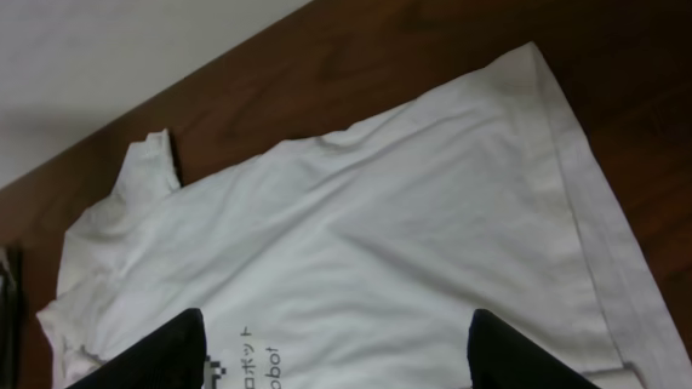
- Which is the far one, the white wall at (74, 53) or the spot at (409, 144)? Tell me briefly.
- Looks like the white wall at (74, 53).
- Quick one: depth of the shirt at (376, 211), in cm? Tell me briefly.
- Approximately 34.3 cm.
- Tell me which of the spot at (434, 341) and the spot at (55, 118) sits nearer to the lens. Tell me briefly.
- The spot at (434, 341) is the nearer one.
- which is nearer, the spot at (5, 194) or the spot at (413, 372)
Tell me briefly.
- The spot at (413, 372) is closer to the camera.
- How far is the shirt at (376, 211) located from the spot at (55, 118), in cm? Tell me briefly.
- Somewhere around 46.5 cm.
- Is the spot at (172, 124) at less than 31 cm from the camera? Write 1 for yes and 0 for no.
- 0
